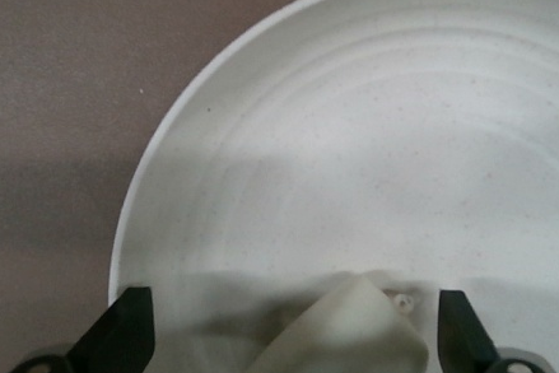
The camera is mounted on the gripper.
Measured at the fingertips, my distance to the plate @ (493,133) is 0.090 metres.
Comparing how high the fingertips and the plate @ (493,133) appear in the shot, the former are lower.
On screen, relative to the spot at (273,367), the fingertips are higher.
